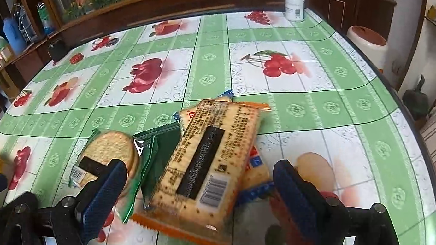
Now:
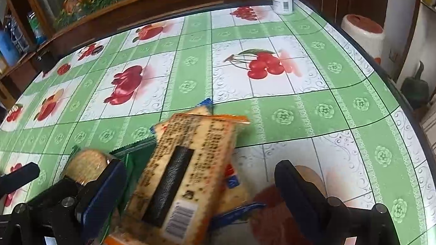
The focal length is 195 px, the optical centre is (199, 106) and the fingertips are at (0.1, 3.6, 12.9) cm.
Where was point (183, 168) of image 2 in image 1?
[215, 145]
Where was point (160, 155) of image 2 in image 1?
[192, 134]
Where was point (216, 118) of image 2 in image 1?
[242, 104]
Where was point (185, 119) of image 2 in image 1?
[214, 105]
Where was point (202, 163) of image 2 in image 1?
[232, 141]
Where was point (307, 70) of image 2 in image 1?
[316, 72]
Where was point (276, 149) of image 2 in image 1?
[291, 137]
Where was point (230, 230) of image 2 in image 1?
[251, 207]
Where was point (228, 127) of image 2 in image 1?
[254, 112]
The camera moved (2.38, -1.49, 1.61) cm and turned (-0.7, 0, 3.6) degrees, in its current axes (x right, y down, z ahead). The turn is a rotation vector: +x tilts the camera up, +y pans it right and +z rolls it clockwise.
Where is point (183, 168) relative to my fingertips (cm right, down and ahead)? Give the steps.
In image 1: (215, 145)
Lens distortion: small
Without the rotation = (215, 145) rotated by (0.7, 0, -3.6) degrees = (217, 141)
Parallax in x = 217 - 183 = 34 px
Pixels from centre = 217 - 199 = 18 px
Depth = (focal length * move right - pixels from centre * move ahead) / parallax = (195 * 2.38 - 18 * 1.61) / 34 = (464.1 - 28.98) / 34 = 435.12 / 34 = 12.8 cm
Right of the camera = (x - centre x) * depth / focal length = (183 - 199) * 12.8 / 195 = -1.1 cm
Down from the camera = (y - centre y) * depth / focal length = (168 - 106) * 12.8 / 195 = 4.1 cm
From the fingertips = (right, down, depth) - fingertips = (-1.1, 4.1, 12.8) - (0.1, 3.6, 12.9) = (-1.2, 0.5, -0.1) cm
Between the fingers? yes
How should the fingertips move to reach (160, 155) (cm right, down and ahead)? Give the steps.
In image 1: (192, 134)
Lens distortion: small
Without the rotation = (192, 134) rotated by (0.7, 0, -3.6) degrees = (194, 132)
Parallax in x = 194 - 160 = 34 px
Pixels from centre = 194 - 199 = -5 px
Depth = (focal length * move right - pixels from centre * move ahead) / parallax = (195 * 2.38 - (-5) * 1.61) / 34 = (464.1 - (-8.05)) / 34 = 472.15 / 34 = 13.9 cm
Right of the camera ~ -2.9 cm
Down from the camera ~ 3.6 cm
From the fingertips = (right, down, depth) - fingertips = (-2.9, 3.6, 13.9) - (0.1, 3.6, 12.9) = (-3.0, 0.0, 1.0) cm
Between the fingers? maybe
